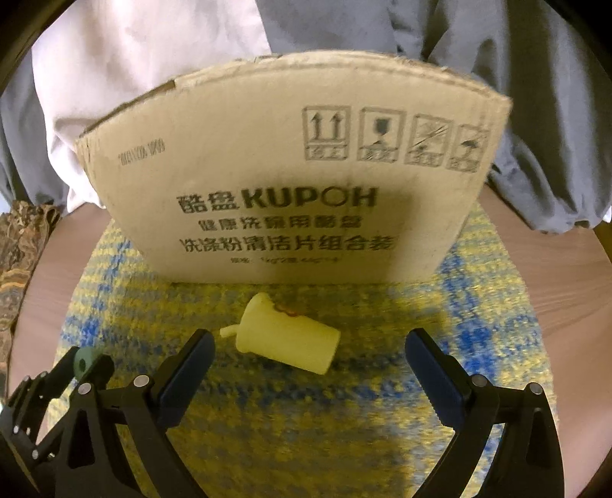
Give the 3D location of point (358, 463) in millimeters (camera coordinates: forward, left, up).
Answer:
(101, -28, -121)

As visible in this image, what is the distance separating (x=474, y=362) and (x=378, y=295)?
0.306ft

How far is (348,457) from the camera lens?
10.4cm

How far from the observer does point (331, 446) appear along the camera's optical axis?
11.0 centimetres

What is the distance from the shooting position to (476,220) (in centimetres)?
21.7

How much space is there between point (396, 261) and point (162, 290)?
194 mm

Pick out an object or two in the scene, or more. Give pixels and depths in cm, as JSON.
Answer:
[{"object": "cardboard box", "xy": [291, 180], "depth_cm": 9.9}]

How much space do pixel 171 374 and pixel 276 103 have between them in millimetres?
104

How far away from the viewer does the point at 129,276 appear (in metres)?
0.192

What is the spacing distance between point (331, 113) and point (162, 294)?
19.3cm

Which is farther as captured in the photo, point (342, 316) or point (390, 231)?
point (342, 316)

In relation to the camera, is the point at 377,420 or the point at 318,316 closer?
the point at 377,420

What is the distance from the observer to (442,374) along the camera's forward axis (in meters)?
0.070

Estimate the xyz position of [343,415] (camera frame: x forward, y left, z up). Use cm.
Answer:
(12.2, -1.9, -9.3)

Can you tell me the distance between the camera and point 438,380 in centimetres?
7.2

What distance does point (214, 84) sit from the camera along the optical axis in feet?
0.201

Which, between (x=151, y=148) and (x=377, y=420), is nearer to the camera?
(x=151, y=148)

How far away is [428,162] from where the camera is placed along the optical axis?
0.087 m
